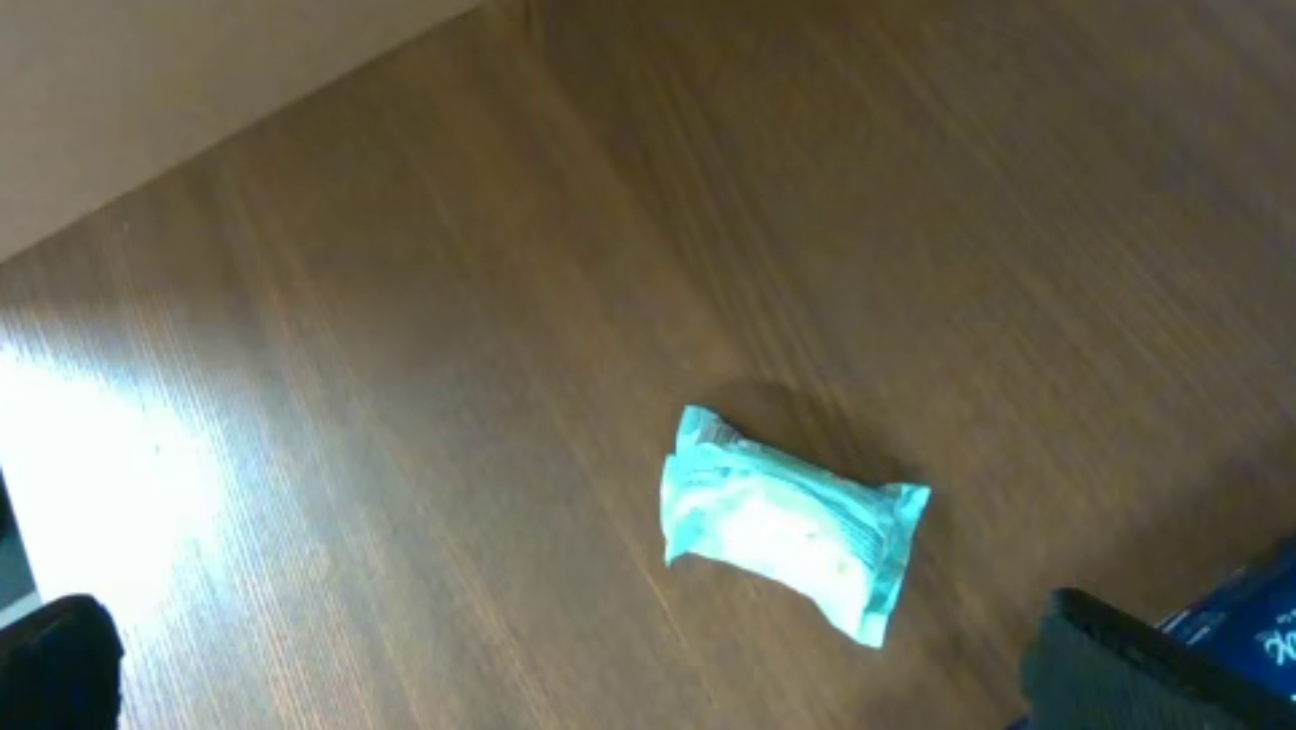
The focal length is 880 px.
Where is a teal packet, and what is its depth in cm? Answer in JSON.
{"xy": [768, 516], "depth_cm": 39.0}
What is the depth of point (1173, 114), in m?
0.477
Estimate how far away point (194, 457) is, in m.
0.470
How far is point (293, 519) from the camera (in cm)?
45.2
